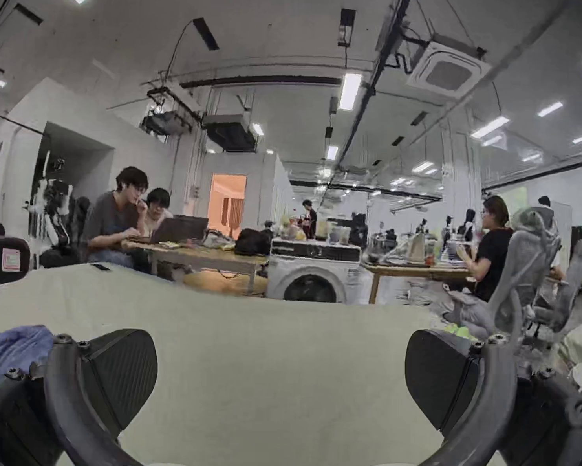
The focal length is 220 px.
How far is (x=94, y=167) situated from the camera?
366.3cm

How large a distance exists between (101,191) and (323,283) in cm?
510.0

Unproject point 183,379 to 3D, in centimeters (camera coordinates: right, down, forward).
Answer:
(-22.9, 32.5, 38.4)

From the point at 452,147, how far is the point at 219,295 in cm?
717.3

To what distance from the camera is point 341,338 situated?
0.71 metres

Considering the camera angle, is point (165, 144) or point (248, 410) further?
point (165, 144)

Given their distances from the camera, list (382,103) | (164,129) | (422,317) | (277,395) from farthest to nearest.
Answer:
1. (382,103)
2. (164,129)
3. (422,317)
4. (277,395)

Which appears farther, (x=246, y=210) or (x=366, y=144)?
(x=366, y=144)

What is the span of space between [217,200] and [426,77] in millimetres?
5958

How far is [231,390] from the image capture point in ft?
1.28

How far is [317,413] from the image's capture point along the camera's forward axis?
1.131ft

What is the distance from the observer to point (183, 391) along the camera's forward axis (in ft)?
1.13

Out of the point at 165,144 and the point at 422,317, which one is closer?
the point at 422,317

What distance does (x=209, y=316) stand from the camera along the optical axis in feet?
2.52

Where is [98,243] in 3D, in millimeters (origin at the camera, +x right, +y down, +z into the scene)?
(-1344, 93, 1177)

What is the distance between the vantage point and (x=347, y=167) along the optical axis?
8398mm

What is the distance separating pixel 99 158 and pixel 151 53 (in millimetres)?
3239

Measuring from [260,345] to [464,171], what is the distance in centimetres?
714.7

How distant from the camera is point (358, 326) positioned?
0.81m

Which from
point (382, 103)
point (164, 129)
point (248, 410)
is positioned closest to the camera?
point (248, 410)

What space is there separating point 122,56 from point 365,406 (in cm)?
784.1

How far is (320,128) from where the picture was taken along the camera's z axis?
8038mm

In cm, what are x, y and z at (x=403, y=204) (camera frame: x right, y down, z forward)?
(426.3, -104.0, 777.2)
